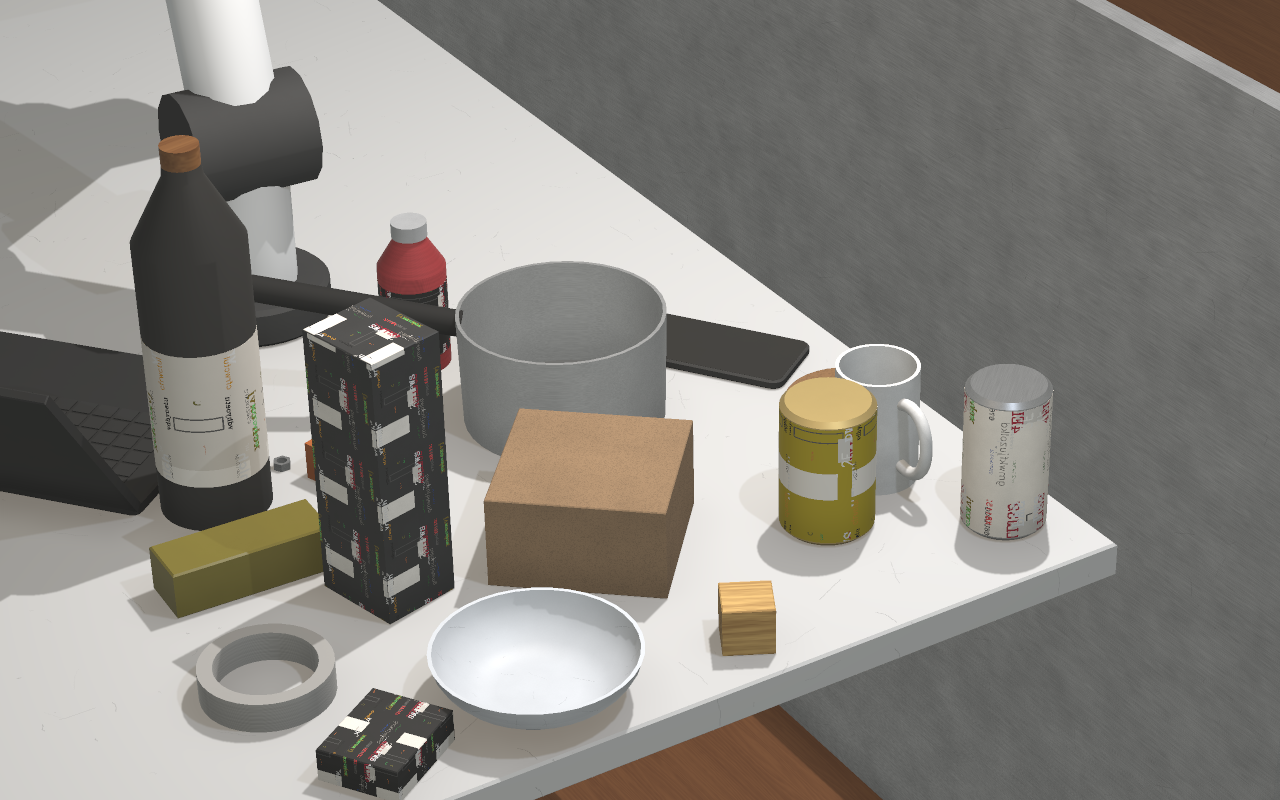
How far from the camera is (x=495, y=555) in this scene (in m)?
2.35

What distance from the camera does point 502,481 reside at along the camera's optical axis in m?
2.35

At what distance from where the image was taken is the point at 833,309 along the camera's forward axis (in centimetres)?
302.6

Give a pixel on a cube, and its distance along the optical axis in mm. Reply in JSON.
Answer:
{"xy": [747, 618], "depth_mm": 2261}

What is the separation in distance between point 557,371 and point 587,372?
0.02 meters

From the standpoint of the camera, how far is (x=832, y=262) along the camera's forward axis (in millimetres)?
3002

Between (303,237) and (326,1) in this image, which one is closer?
(303,237)

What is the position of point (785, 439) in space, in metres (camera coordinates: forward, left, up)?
(2.369, -0.109, -0.030)

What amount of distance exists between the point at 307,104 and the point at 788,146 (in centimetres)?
57.3

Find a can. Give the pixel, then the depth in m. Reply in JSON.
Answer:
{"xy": [827, 460], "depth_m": 2.355}

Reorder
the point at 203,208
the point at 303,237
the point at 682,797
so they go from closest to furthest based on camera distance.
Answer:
1. the point at 203,208
2. the point at 303,237
3. the point at 682,797

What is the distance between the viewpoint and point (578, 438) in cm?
239.5

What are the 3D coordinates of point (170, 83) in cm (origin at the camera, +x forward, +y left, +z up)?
(313.4, 46.7, 31.5)

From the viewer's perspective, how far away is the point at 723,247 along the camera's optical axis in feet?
10.44

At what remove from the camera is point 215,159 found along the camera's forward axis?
2587mm

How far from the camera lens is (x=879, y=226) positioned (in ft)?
9.54

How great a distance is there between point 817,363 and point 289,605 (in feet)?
1.75

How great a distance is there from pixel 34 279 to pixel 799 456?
0.80m

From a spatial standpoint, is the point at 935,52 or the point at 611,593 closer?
the point at 611,593
